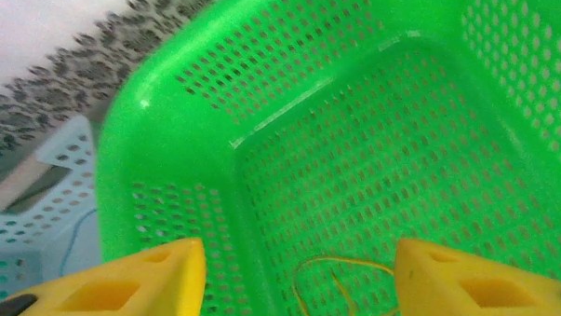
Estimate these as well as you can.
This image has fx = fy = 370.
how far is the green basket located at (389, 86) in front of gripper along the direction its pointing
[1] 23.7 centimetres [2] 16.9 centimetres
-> [2]
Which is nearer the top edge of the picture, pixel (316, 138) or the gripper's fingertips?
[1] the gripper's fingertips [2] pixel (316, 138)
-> [2]
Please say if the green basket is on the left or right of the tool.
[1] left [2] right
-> [2]
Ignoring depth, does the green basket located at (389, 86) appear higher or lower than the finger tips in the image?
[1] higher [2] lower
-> [1]
